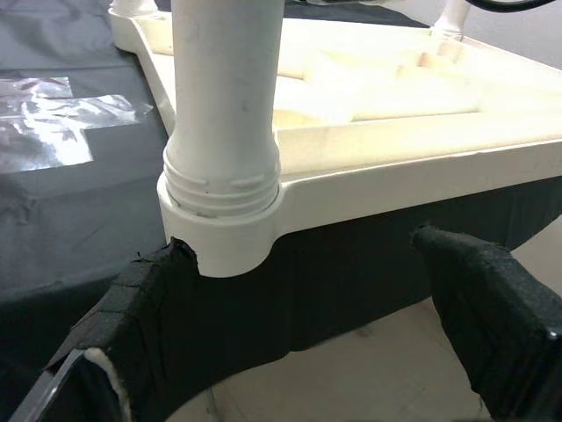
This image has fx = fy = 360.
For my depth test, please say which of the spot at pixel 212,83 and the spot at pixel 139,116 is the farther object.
the spot at pixel 139,116
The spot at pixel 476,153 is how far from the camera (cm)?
about 20.0 centimeters
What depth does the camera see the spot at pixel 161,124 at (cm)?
about 25.9 centimeters
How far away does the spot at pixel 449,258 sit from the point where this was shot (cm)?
about 8.6 centimeters
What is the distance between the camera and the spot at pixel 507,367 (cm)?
about 6.6 centimeters
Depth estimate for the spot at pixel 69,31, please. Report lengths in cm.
about 38.2 centimeters
